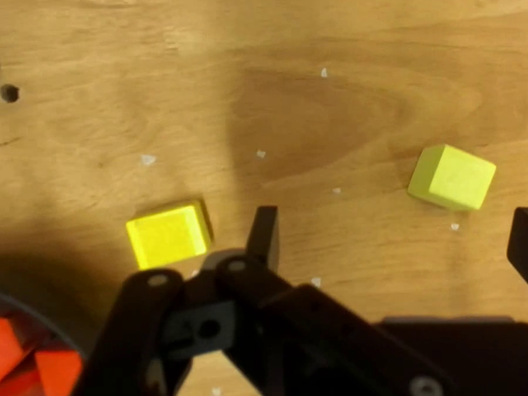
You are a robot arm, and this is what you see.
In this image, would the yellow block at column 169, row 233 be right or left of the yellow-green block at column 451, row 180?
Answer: left
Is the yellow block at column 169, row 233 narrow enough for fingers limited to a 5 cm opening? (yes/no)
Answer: yes
